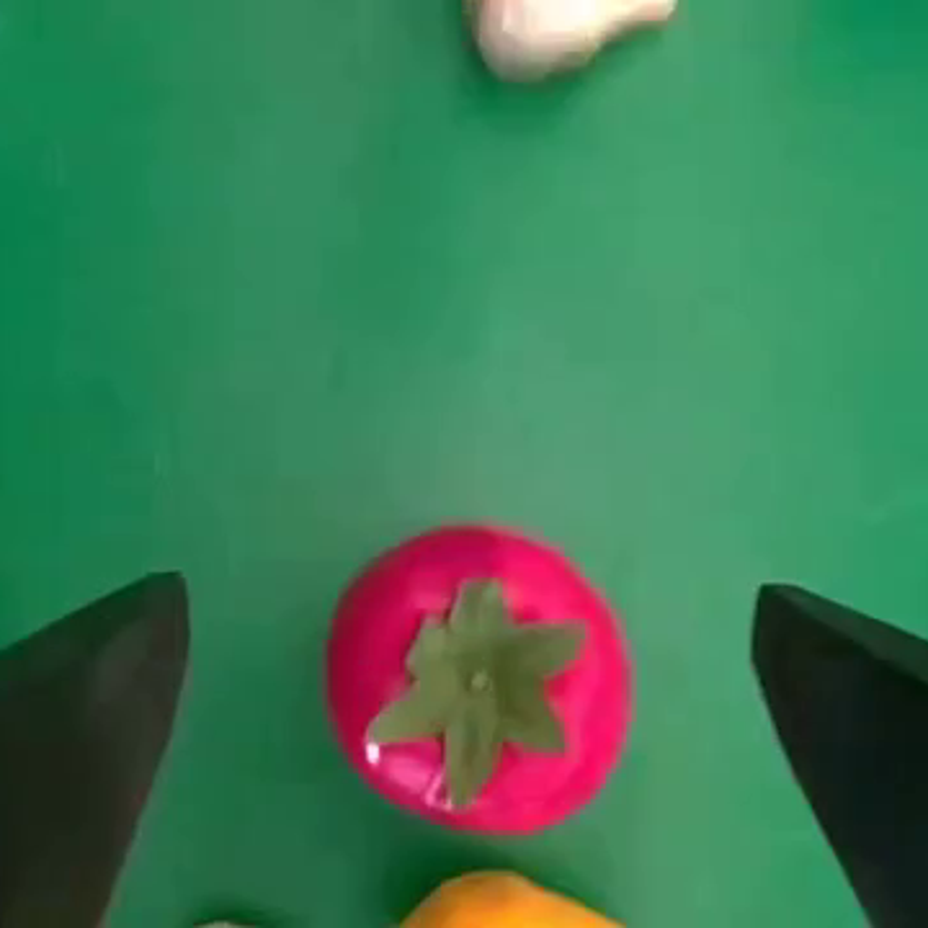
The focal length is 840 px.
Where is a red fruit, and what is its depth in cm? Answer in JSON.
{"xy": [478, 694], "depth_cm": 15.7}
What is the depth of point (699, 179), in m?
0.252
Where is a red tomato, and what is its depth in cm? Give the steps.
Position in the image: (403, 594)
Edge pixels: (328, 679), (630, 679)
Size in pixels = 630 - 328 = 302 px
Real size ≈ 6.3 cm
Depth = focal length · real size / size in pixels = 840 · 6.3 / 302 = 17.5 cm
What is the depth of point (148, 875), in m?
0.208
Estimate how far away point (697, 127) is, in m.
0.256
